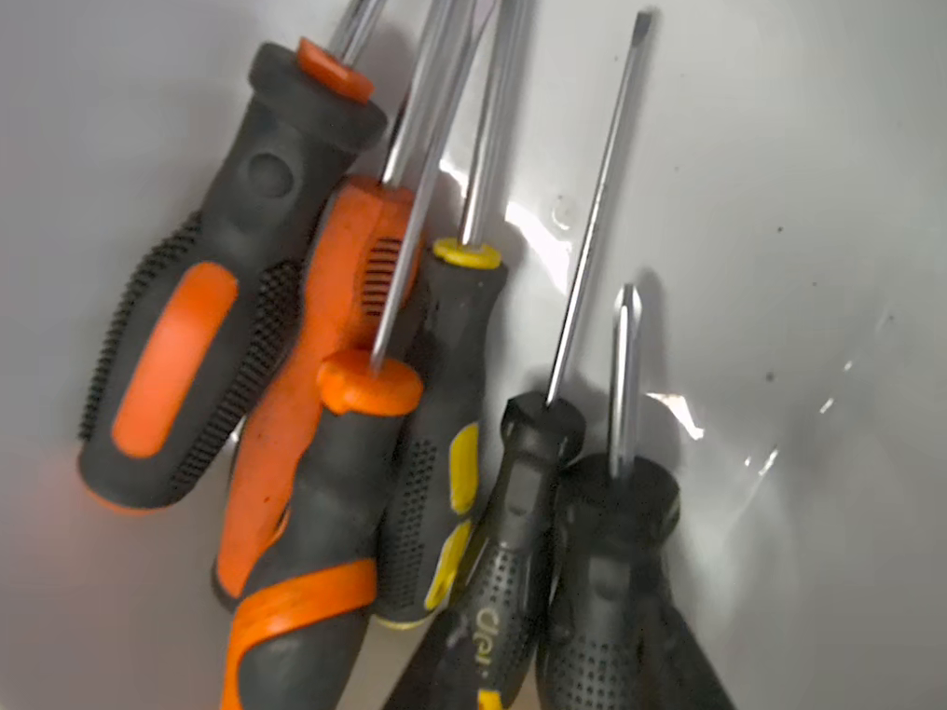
offset fingertips→the silver shaft seen at (642, 19), gripper frame, all three axes
Answer in inches. Just the number. Count right and up and forward as positive.
Answer:
0.7, 3.1, 2.7
Please say distance from gripper finger tip until the big screwdriver seen at (505, 574). Answer in inches. Just the number.
Answer:
1.7
